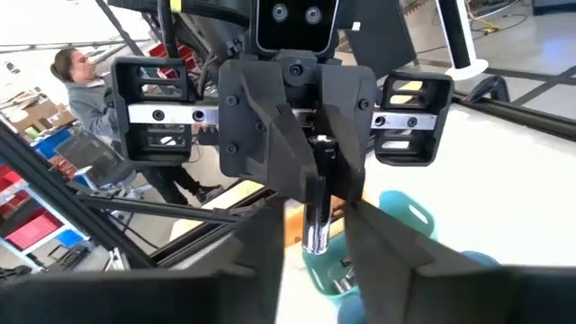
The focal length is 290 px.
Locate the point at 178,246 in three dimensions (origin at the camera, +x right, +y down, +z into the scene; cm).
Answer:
(-24.0, 19.1, 65.4)

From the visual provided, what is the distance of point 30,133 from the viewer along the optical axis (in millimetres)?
3551

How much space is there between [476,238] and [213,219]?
0.454m

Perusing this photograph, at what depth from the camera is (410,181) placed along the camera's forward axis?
1.560 feet

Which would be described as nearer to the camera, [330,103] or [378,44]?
[330,103]

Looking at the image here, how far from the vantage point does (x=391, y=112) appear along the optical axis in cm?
16.5

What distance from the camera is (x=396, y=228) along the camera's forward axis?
76 millimetres

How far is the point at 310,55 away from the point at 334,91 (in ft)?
0.106

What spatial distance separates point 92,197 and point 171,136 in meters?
0.479

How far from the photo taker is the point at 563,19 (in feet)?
7.470

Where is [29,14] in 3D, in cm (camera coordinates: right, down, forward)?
(-298.5, -170.5, 337.2)

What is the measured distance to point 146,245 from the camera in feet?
2.185

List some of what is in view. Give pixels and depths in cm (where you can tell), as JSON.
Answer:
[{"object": "battery", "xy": [314, 202], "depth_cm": 10.7}, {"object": "person", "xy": [77, 81]}]

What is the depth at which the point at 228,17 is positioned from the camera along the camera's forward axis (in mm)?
203

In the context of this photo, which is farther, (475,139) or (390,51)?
(390,51)

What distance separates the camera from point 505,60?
220.8 centimetres

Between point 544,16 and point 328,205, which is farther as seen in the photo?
point 544,16

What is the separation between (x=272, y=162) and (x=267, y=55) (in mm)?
77
